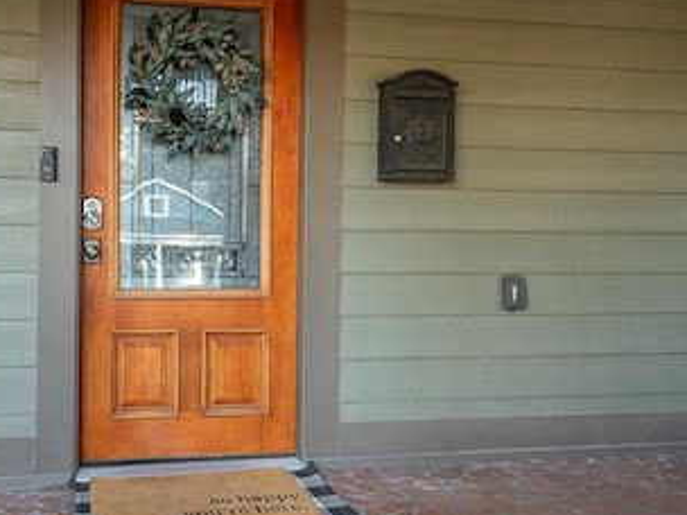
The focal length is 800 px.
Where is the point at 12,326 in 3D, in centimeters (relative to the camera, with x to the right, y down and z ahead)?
(-125, 26, 286)

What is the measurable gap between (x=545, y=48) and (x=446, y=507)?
6.49ft

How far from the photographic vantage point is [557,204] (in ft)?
11.9

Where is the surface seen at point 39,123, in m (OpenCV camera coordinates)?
(-1.14, -0.51, 2.89)

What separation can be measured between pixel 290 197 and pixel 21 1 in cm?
128

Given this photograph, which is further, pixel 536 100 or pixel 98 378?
pixel 536 100

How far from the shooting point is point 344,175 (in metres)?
3.33

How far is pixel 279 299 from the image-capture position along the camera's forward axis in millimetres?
3299

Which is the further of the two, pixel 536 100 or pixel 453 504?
pixel 536 100

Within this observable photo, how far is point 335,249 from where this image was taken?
3.30 meters

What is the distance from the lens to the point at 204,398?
10.5 ft

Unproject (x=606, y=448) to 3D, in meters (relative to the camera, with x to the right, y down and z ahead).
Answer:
(1.15, 0.86, 3.72)

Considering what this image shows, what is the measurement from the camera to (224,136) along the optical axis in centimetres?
323

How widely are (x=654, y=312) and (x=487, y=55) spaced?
1.37 meters

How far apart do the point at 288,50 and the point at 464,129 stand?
0.81 m

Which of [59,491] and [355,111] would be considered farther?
[355,111]

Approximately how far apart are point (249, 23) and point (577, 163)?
1530mm

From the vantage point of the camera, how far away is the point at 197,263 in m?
3.23

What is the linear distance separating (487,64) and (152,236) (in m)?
1.57

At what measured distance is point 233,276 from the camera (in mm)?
3271

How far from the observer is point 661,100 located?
12.5 feet
